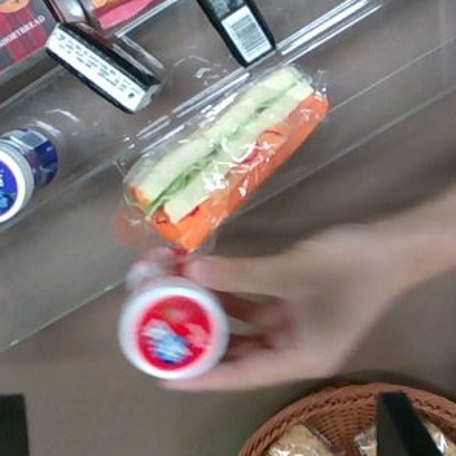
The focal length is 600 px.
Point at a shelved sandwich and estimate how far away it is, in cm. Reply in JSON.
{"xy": [192, 181], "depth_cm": 32.2}
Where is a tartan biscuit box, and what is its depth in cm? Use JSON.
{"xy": [10, 34], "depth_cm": 42.8}
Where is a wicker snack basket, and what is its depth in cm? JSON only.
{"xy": [339, 410], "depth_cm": 61.1}
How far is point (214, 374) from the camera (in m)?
0.39
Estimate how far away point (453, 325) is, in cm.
60.3
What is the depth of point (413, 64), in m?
0.54
